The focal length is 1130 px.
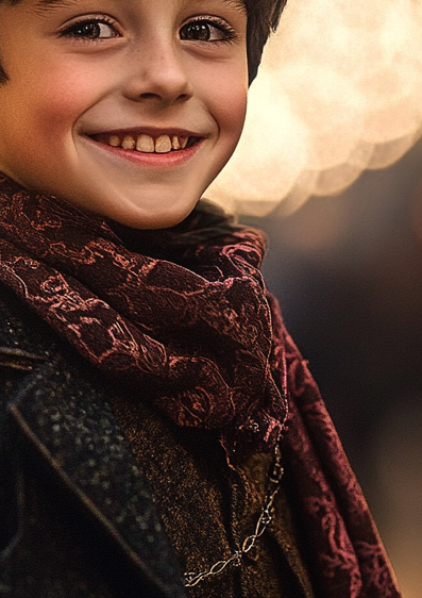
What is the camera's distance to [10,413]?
1.39 m

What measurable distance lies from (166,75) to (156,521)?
1.89ft

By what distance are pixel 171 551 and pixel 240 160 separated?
781 centimetres

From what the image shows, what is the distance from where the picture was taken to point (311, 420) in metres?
1.87

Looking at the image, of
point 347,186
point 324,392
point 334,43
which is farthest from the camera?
point 347,186

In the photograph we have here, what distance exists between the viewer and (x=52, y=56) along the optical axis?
1.49 m

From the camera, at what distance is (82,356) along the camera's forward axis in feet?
4.92

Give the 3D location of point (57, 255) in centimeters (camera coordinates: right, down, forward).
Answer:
(-21, -6, 151)

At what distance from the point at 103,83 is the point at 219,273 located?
12.6 inches

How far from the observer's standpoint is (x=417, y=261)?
7008 mm

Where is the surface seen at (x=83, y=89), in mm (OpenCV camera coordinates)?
(-169, -276, 1489)

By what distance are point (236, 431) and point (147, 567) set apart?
12.5 inches

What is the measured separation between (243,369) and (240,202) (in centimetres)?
951

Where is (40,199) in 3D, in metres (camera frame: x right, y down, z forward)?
(-0.23, -0.14, 1.54)

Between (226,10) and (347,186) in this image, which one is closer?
(226,10)

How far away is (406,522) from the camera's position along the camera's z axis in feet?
24.3

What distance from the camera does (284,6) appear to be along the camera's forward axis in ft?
6.00

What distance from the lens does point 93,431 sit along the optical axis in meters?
1.41

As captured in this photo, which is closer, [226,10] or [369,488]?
[226,10]

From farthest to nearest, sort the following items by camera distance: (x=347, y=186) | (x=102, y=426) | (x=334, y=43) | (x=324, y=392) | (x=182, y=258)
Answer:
(x=347, y=186) → (x=334, y=43) → (x=324, y=392) → (x=182, y=258) → (x=102, y=426)

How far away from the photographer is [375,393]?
21.5 ft

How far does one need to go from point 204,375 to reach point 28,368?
238 mm

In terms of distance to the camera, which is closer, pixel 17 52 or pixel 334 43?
pixel 17 52
